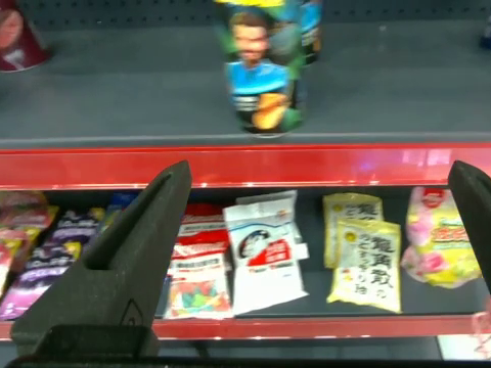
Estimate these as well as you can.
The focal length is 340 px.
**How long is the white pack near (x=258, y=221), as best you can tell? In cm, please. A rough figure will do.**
21 centimeters

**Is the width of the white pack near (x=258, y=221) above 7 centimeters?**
Yes

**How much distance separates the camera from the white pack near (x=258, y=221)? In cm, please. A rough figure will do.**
71 centimeters

